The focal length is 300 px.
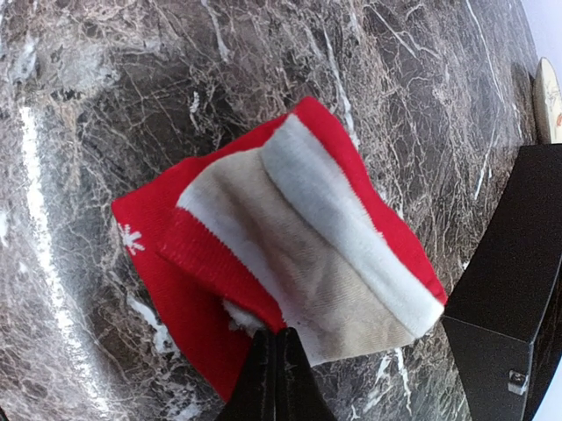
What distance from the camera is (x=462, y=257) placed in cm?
20.0

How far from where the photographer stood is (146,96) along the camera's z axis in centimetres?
9.8

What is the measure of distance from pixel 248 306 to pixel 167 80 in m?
0.09

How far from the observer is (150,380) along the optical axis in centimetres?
10.3

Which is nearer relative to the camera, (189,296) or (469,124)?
(189,296)

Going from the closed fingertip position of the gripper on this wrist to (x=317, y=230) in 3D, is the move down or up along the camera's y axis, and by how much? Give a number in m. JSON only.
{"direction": "up", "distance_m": 0.046}

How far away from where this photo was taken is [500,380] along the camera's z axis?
0.558 ft

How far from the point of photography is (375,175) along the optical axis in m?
0.15

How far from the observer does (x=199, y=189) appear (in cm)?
9.3

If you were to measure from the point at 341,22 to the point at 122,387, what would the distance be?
20.3cm

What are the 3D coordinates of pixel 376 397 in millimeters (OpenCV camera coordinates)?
(69, 126, 166)

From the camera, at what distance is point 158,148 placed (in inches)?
4.01

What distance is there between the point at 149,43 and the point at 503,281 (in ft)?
0.84

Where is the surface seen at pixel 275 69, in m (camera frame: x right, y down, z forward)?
(0.001, -0.061, 0.121)

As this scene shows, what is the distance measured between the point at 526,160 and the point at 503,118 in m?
0.06

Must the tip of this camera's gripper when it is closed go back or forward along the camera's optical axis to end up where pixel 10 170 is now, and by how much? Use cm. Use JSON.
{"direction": "back", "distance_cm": 1.7}

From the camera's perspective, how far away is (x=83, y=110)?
8.8 centimetres

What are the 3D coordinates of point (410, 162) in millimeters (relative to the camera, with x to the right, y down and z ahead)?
(81, -28, 163)

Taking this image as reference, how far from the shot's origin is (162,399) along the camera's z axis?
4.15 inches

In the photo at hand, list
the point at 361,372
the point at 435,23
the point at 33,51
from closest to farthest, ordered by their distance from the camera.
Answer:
the point at 33,51 < the point at 361,372 < the point at 435,23

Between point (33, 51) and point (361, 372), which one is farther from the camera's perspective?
point (361, 372)

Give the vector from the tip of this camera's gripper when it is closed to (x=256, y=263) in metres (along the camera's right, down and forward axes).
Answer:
(-0.006, -0.035, 0.002)

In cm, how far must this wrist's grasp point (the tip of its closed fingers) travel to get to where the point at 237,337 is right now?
1.7

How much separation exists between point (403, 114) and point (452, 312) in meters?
0.14

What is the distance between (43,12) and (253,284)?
0.13 m

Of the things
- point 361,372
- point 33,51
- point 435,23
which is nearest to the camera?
point 33,51

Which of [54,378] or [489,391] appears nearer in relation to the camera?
[54,378]
